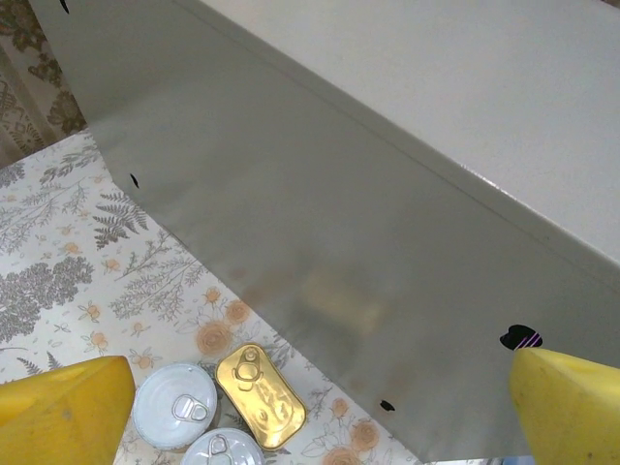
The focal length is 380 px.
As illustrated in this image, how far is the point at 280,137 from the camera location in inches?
8.26

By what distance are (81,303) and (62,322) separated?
0.03 meters

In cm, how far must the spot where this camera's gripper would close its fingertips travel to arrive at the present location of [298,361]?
36.4

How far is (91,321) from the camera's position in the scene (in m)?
0.43

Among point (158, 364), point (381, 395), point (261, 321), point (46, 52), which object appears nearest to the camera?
point (381, 395)

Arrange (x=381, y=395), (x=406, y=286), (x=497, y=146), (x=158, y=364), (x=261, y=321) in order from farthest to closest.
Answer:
(x=261, y=321) → (x=158, y=364) → (x=381, y=395) → (x=406, y=286) → (x=497, y=146)

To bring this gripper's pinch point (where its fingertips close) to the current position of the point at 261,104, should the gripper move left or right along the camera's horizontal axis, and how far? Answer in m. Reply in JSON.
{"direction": "left", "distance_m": 0.030}

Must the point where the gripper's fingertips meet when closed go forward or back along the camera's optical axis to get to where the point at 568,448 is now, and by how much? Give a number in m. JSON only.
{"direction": "back", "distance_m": 0.021}

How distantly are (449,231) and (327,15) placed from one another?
12.4 cm

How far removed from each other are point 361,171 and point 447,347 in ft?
0.40

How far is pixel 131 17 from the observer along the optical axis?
235 millimetres

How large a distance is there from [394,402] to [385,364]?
0.06 metres

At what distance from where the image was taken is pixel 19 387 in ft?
0.25

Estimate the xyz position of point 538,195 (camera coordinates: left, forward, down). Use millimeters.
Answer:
(-85, 142, -14)

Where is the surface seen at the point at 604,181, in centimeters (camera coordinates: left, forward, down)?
(-11.8, 15.1, -2.1)

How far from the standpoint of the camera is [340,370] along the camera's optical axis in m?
0.39

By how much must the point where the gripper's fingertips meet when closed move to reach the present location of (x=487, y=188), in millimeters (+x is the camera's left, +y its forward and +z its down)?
(-65, 50, -51)

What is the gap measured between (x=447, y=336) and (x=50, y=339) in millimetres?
420

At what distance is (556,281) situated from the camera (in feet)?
0.49

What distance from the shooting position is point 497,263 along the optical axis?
0.532 ft

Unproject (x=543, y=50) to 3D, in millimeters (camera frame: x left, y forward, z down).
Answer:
(-126, 203, -99)

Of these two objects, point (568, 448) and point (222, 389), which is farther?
point (222, 389)

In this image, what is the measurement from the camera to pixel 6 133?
1.696 ft

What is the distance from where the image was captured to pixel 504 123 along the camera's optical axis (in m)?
0.16

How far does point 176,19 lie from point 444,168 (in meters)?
0.17

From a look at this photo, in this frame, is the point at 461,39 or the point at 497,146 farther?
the point at 461,39

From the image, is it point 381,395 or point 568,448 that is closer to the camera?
point 568,448
